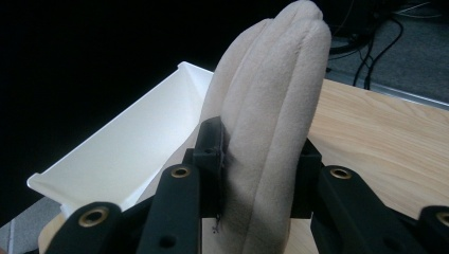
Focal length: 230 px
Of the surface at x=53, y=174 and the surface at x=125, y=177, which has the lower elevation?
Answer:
the surface at x=125, y=177
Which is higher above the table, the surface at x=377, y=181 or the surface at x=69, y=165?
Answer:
the surface at x=69, y=165
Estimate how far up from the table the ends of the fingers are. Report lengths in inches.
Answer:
9.1 inches
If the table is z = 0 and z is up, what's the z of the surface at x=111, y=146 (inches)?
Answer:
3.9 inches
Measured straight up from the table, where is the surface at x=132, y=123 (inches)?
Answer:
4.3 inches
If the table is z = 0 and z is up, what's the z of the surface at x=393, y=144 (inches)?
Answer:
0.0 inches
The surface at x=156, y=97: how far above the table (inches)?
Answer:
4.7 inches
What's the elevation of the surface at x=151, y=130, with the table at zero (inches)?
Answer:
2.9 inches
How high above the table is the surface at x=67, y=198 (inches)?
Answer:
3.0 inches
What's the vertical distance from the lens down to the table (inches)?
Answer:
12.4 inches
